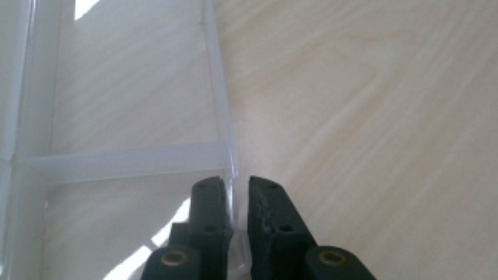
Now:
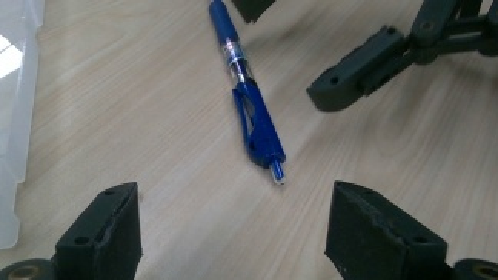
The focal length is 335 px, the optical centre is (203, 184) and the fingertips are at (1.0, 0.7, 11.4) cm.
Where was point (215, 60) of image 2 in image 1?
out of view
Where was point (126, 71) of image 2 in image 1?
[391, 137]
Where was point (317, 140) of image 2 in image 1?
out of view
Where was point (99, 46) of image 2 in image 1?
[346, 93]
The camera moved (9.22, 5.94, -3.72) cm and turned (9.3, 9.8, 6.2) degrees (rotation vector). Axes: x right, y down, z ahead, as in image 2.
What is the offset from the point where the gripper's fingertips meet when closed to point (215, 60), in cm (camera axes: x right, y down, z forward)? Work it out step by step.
Same point in image 1: out of view, so can't triangulate
Estimated depth: about 19.7 cm
Right of the camera = (x - centre x) * depth / focal length = (215 - 203) * 19.7 / 335 = 0.7 cm
Down from the camera = (y - centre y) * depth / focal length = (60 - 184) * 19.7 / 335 = -7.3 cm
Offset = (right, down, depth) - fingertips = (0.7, -7.3, 19.7) - (1.0, 0.7, 11.4) = (-0.3, -8.0, 8.3) cm
Between the fingers? no
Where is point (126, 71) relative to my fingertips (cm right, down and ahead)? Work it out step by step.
Same point in image 1: (391, 137)
Lens distortion: small
With the camera's turn undone = (391, 137) rotated by (-9.3, -9.8, -6.2) degrees = (317, 178)
Parallax in x = 317 - 126 = 191 px
Pixels from centre = 317 - 203 = 114 px
Depth = (focal length * move right - pixels from centre * move ahead) / parallax = (335 * 9.22 - 114 * (-3.72)) / 191 = (3088.7 - (-424.08)) / 191 = 3512.78 / 191 = 18.4 cm
Right of the camera = (x - centre x) * depth / focal length = (126 - 203) * 18.4 / 335 = -4.2 cm
Down from the camera = (y - centre y) * depth / focal length = (71 - 184) * 18.4 / 335 = -6.2 cm
Offset = (right, down, depth) - fingertips = (-4.2, -6.2, 18.4) - (1.0, 0.7, 11.4) = (-5.2, -6.9, 7.0) cm
Between the fingers? no
